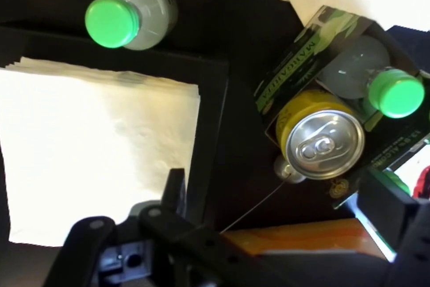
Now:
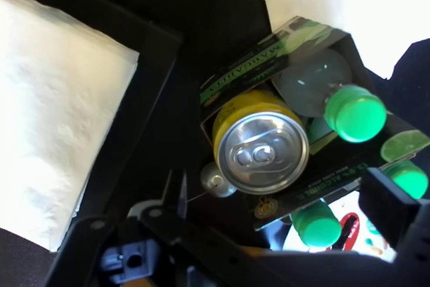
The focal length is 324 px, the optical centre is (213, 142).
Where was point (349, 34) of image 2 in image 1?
[374, 21]
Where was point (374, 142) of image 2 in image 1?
[420, 112]
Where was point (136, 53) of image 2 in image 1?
[195, 86]
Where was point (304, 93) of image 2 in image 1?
[347, 81]
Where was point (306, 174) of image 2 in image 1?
[368, 150]
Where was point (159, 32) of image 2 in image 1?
[209, 63]
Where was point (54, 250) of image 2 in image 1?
hidden
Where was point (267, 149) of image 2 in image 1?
[327, 141]
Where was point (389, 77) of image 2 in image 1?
out of view
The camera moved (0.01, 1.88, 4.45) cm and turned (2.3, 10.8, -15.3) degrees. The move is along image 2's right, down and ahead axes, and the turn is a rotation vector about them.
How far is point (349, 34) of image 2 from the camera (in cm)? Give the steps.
Match in image 1: (374, 21)
Lens distortion: small
Without the rotation = (374, 21) rotated by (-2.3, -10.8, 15.3) degrees = (324, 79)
Parallax in y = 79 - 34 = 45 px
Pixels from centre = 79 - 142 = -63 px
Depth = (focal length × move down - pixels from centre × move ahead) / parallax = (324 × 1.88 - (-63) × 4.45) / 45 = (609.12 - (-280.35)) / 45 = 889.47 / 45 = 19.8 cm
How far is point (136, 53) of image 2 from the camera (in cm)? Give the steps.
Match in image 1: (195, 86)
Lens distortion: small
Without the rotation = (195, 86) rotated by (-2.3, -10.8, 15.3) degrees = (148, 87)
Parallax in y = 87 - 53 = 34 px
Pixels from centre = 87 - 142 = -55 px
Depth = (focal length × move down - pixels from centre × move ahead) / parallax = (324 × 1.88 - (-55) × 4.45) / 34 = (609.12 - (-244.75)) / 34 = 853.87 / 34 = 25.1 cm
